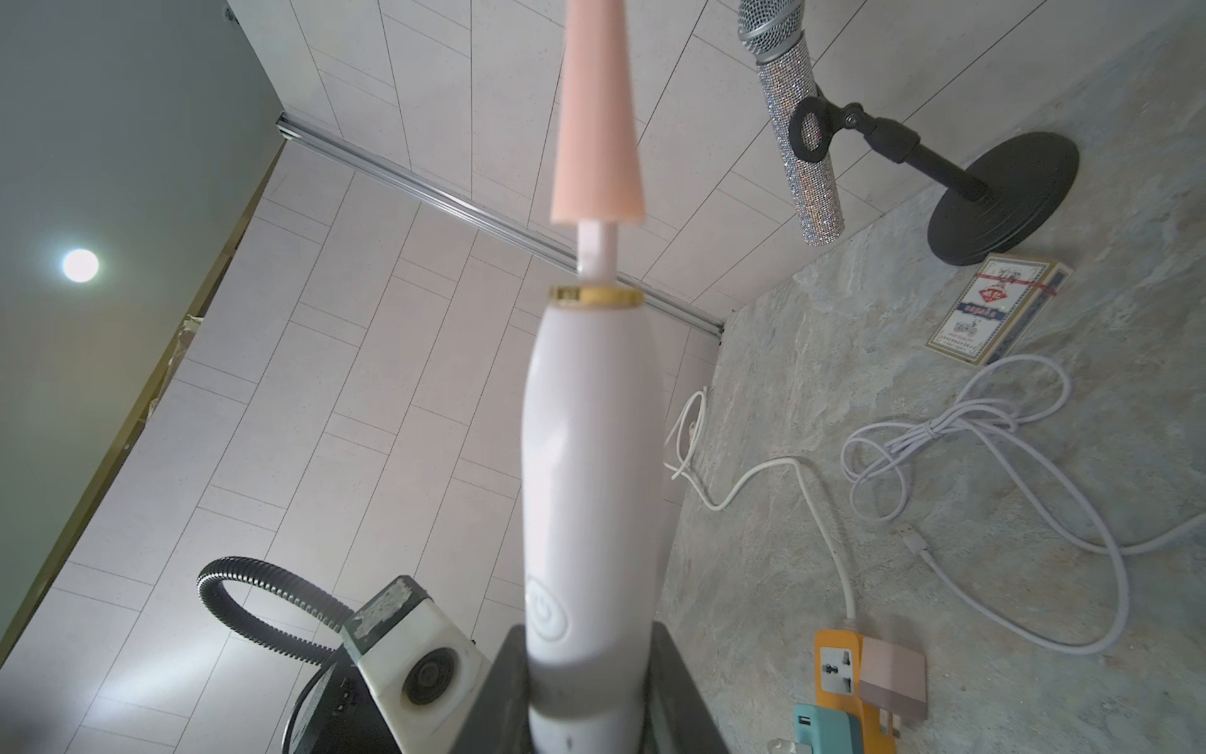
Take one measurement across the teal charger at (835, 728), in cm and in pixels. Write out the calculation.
True size ≈ 5.1 cm
Opposite edges: (794, 728), (860, 728)
Size in the image = 860 - 794 = 66 px
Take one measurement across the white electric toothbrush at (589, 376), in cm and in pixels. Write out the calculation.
True size ≈ 2.1 cm
Opposite edges: (528, 375), (659, 379)
Size in the image = sqrt((659 - 528)^2 + (379 - 375)^2) = 131 px
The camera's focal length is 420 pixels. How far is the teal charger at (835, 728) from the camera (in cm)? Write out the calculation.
Distance = focal length * true size / size in the image = 420 * 5.1 / 66 = 32.5 cm
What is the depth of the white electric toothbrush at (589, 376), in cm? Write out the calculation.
Distance = focal length * true size / size in the image = 420 * 2.1 / 131 = 6.7 cm
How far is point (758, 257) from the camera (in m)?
0.725
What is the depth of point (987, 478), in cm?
34.3
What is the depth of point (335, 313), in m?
0.807
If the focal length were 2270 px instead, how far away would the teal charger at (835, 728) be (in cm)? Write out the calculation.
Distance = focal length * true size / size in the image = 2270 * 5.1 / 66 = 175.4 cm
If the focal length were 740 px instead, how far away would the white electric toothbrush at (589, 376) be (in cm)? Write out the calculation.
Distance = focal length * true size / size in the image = 740 * 2.1 / 131 = 11.9 cm
